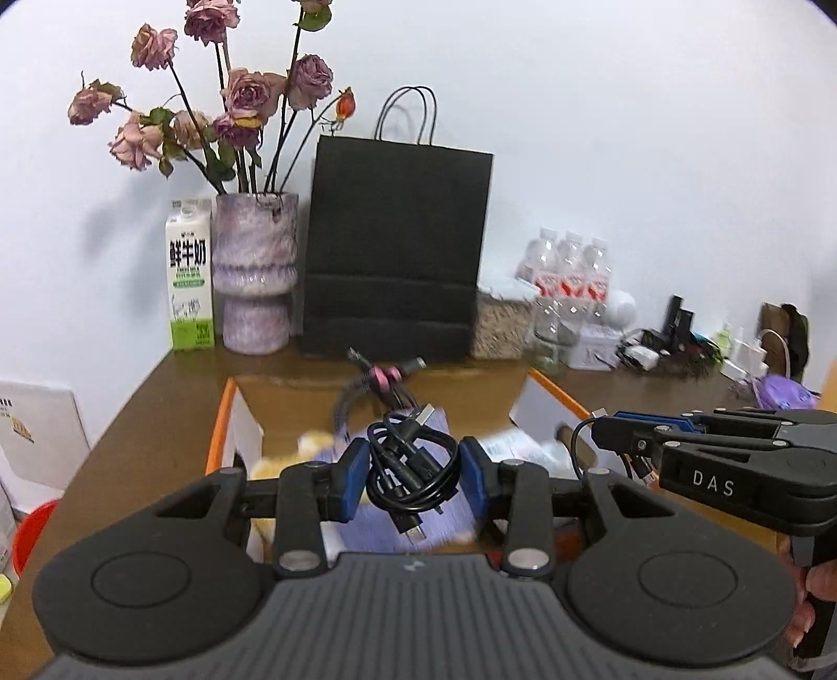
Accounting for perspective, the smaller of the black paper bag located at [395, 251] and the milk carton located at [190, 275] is the milk carton.
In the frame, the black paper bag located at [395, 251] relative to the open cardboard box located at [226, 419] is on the right.
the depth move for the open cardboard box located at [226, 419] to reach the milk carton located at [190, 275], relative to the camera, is farther
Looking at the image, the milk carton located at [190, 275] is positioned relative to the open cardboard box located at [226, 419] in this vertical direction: up.
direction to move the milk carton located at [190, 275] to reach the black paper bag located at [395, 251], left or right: right
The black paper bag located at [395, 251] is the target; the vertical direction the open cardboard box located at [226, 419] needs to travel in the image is up.
